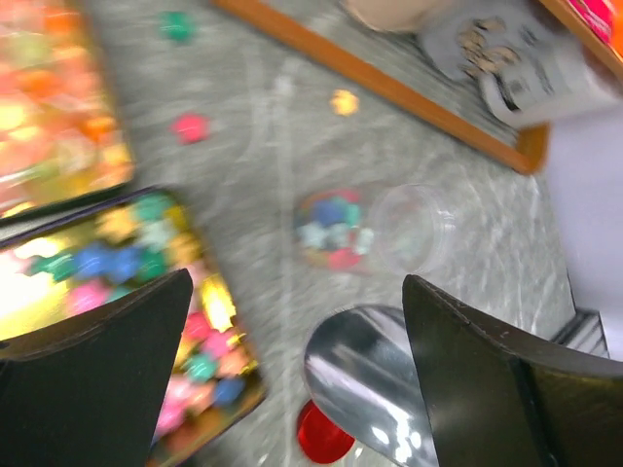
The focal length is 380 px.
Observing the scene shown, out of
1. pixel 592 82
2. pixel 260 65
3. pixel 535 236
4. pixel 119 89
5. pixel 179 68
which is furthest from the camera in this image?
pixel 535 236

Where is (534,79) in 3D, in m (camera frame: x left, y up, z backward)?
(-0.231, 0.161, -0.387)

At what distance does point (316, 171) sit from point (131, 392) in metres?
0.279

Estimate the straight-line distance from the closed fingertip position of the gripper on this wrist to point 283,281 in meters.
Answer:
0.193

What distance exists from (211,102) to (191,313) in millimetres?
168

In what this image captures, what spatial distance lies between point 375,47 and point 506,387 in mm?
386

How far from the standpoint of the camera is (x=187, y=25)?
29.6 cm

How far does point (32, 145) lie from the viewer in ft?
0.781

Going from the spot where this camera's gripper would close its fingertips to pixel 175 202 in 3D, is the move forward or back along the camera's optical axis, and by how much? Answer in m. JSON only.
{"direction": "forward", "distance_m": 0.128}

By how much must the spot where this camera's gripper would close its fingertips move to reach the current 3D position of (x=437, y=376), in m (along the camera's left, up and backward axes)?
(-0.042, -0.022, 0.042)

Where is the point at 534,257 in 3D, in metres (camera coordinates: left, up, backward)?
(-0.317, -0.030, -0.532)

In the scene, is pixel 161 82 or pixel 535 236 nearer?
pixel 161 82

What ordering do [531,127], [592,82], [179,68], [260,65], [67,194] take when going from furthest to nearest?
[531,127] > [592,82] > [260,65] > [179,68] > [67,194]

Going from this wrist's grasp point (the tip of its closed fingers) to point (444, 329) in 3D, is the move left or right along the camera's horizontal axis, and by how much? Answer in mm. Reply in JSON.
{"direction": "right", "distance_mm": 42}

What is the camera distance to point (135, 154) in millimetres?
280

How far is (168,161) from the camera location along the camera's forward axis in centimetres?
29.1

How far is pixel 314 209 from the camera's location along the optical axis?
1.038 feet

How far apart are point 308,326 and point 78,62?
0.885 feet

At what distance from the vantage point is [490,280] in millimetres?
484

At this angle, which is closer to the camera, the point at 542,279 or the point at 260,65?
the point at 260,65

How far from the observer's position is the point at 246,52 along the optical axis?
0.320 metres

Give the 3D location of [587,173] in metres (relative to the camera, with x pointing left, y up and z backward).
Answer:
(-0.402, 0.091, -0.546)

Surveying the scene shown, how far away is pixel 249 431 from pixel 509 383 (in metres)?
0.307

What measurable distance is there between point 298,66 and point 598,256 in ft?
1.791

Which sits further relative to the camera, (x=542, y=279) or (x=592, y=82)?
(x=542, y=279)

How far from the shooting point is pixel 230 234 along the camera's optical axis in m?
0.316

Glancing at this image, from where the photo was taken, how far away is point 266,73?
1.080 feet
